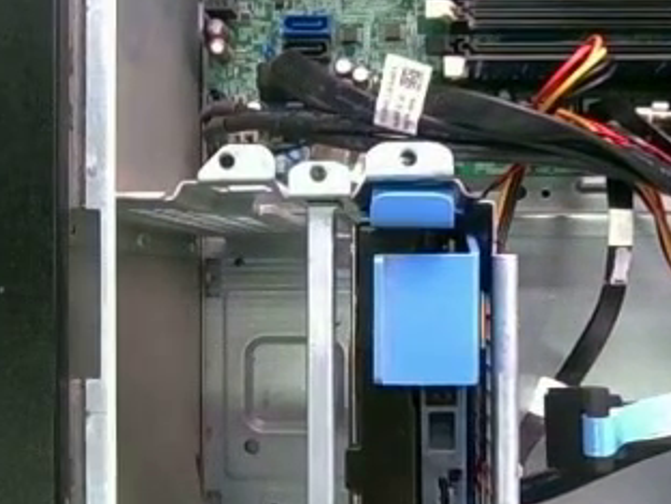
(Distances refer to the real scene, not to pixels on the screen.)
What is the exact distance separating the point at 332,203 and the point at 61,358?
0.193ft

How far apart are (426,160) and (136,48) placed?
0.119 meters

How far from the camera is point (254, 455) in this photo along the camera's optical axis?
0.322 m

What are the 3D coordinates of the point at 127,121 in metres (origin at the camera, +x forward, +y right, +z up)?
(0.240, -0.056, 0.035)

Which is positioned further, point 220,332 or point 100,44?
point 220,332

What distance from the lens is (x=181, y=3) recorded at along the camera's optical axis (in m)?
0.295

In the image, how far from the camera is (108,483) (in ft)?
0.536

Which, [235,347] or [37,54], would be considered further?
[235,347]

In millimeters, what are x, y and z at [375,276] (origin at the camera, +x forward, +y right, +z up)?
(168, 8, -5)

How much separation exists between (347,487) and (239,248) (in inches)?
6.42

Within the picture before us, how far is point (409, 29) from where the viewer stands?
310 mm

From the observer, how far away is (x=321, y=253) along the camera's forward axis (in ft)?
0.567

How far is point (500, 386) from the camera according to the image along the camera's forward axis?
6.92 inches

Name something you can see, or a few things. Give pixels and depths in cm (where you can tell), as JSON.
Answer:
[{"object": "disk", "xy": [422, 317], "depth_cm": 16.8}, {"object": "data cable", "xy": [644, 427]}]

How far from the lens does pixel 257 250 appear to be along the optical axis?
12.77 inches

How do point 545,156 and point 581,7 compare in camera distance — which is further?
point 581,7

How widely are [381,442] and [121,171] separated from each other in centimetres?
10.8

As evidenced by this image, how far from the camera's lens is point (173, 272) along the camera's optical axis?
11.48 inches
